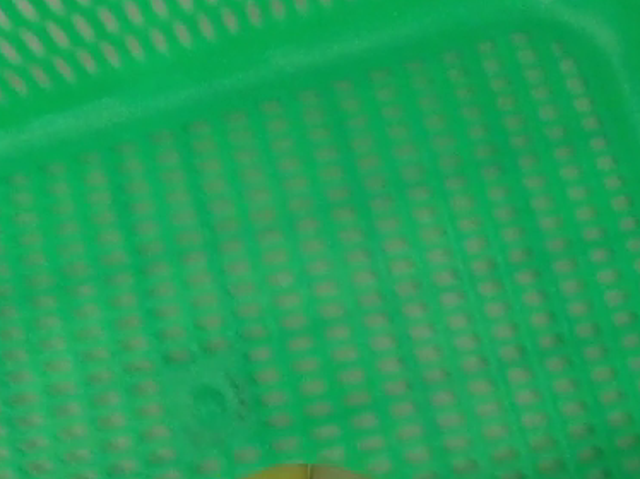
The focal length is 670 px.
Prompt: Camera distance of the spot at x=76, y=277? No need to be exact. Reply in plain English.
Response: 20 cm, roughly.

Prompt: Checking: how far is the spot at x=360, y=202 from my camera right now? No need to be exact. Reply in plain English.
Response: Roughly 20 cm from the viewpoint.

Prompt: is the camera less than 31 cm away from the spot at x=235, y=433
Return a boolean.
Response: true

